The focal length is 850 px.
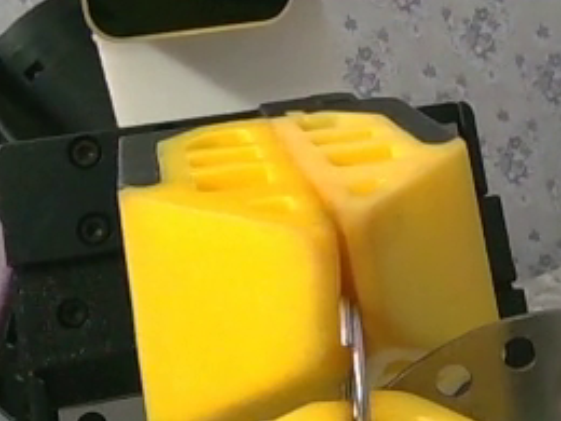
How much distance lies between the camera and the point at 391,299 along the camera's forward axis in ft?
0.321

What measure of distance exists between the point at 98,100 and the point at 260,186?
0.453ft

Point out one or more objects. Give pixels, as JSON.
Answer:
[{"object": "keyring", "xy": [354, 342]}]

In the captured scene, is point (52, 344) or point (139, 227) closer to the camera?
point (139, 227)

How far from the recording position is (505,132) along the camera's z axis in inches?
31.39

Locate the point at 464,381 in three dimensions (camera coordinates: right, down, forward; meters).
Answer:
(0.025, 0.022, 0.113)

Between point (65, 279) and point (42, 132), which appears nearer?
point (65, 279)

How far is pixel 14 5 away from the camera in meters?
0.720

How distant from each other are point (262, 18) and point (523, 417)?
0.096m

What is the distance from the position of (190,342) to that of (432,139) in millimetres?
47

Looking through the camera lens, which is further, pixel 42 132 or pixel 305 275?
pixel 42 132

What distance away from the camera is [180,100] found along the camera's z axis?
0.193 metres

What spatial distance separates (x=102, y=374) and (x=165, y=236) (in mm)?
75

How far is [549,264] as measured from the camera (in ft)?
2.765

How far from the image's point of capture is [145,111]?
19.4cm

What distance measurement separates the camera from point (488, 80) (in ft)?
2.560

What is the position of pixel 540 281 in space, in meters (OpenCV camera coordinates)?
(0.240, 0.065, 0.769)

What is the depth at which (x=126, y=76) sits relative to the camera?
191 millimetres
